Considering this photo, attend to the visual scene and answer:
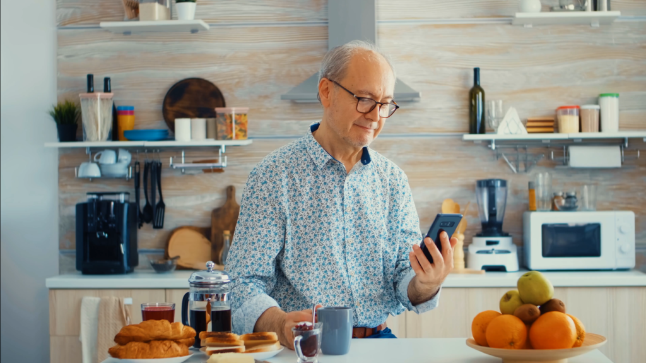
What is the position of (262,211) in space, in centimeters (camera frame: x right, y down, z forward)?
(-17, 8, 175)

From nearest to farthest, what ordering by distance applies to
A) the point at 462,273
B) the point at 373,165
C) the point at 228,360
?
the point at 228,360, the point at 373,165, the point at 462,273

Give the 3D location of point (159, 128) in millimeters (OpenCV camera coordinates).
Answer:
(-919, -298, 3529)

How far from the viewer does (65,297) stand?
3.07 m

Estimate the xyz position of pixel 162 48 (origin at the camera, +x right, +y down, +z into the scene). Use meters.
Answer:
(-0.90, -0.75, 3.52)

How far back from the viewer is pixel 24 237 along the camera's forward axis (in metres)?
3.53

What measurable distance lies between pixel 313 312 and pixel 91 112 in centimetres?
243

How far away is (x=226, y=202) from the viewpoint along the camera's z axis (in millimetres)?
3482

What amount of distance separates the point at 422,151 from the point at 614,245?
3.51 feet

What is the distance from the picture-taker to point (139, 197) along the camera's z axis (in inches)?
138

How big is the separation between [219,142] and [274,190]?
1605 millimetres

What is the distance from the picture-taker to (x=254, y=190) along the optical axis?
5.81ft

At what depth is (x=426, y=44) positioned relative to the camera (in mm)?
3422

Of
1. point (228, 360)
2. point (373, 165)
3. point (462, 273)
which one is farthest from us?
point (462, 273)

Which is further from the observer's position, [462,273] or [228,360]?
[462,273]

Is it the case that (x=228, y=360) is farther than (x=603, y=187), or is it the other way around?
(x=603, y=187)

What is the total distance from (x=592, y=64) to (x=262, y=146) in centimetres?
184

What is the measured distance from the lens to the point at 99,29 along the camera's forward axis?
3.52 metres

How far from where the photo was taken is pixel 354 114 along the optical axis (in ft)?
5.69

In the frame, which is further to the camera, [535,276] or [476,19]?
[476,19]

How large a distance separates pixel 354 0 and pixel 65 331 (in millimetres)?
2191

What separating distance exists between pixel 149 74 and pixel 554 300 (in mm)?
2809

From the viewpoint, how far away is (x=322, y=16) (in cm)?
346
